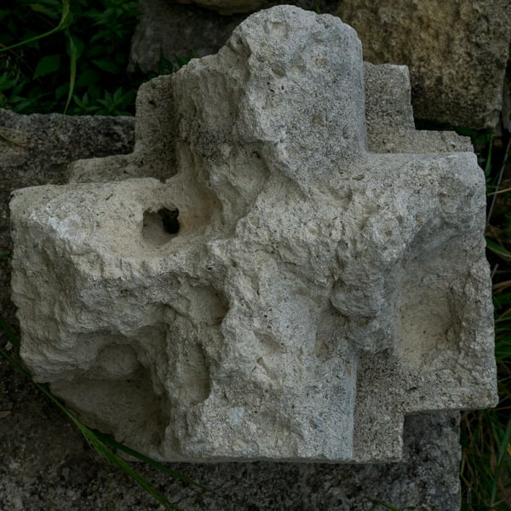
Checking: how far is the limestone block near (266, 261) from my camera right now in cm?
Looks like 93.4 cm.
Checking: how far is the spot at (184, 205) from my camera right now in cm?
Around 101.8 cm.
How far from the camera would you say the spot at (100, 100) is in cm?
About 131.2 cm.
Measured from the camera, is the spot at (222, 350) farther than the spot at (120, 138)?
No
